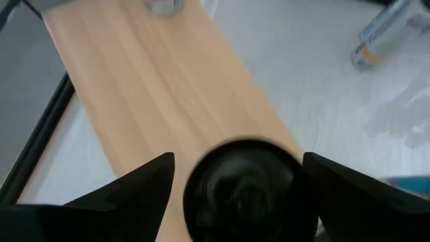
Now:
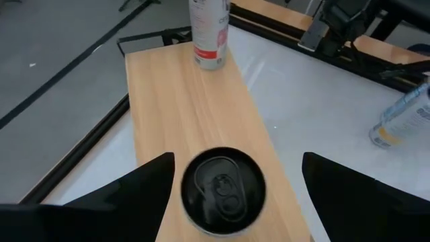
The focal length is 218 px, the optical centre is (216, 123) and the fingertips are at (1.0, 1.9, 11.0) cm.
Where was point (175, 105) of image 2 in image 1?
[134, 75]
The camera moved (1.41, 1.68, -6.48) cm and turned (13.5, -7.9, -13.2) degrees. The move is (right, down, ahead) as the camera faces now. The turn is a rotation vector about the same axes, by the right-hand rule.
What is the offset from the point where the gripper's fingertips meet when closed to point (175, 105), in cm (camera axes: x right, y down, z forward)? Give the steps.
In image 1: (134, 75)
Lens distortion: small, but the parallax is too slight for a reliable depth
Depth: about 35.2 cm
Right of the camera: about -6.8 cm
Down from the camera: about -2.9 cm
Offset = (right, down, depth) - fingertips = (-6.8, -2.9, 35.2) - (1.0, 1.9, 11.0) = (-7.8, -4.8, 24.2) cm
If I closed now, would that point be between the fingertips? no
